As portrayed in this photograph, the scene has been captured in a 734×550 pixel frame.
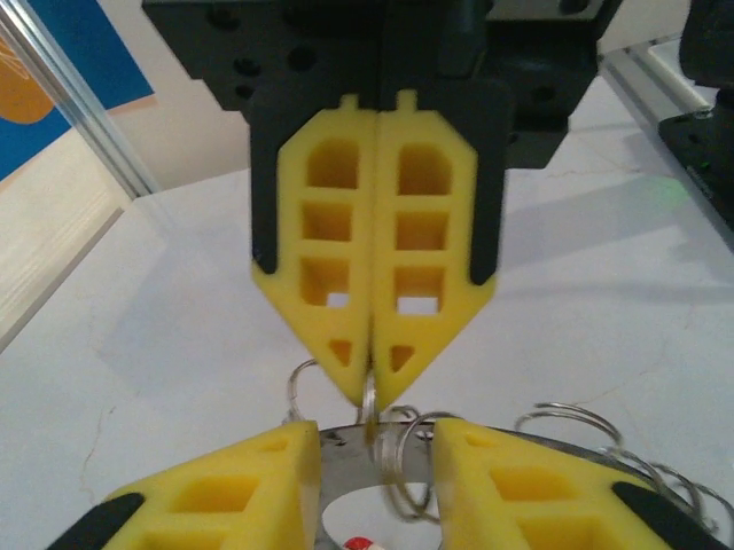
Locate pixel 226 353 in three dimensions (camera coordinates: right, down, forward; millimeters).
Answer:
(-121, 68, 385)

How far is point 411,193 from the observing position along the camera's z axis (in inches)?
3.94

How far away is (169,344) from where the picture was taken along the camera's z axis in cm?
41.9

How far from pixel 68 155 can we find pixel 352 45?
749 mm

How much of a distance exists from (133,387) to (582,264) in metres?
0.38

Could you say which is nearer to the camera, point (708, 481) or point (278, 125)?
point (278, 125)

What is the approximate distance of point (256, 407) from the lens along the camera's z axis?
0.33 m

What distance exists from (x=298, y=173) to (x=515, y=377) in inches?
9.15

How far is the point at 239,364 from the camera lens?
369mm

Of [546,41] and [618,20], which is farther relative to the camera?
[618,20]

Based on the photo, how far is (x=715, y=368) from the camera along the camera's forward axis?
245 mm

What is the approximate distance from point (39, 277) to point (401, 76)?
2.243 feet

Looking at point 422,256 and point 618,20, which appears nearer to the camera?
point 422,256

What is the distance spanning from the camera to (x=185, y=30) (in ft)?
0.32

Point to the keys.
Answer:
[358, 543]

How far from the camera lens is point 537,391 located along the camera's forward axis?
0.882 ft

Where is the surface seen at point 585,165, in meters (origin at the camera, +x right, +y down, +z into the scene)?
(0.201, -0.100, 0.414)

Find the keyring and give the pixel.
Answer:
[391,456]

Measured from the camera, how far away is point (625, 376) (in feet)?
0.84
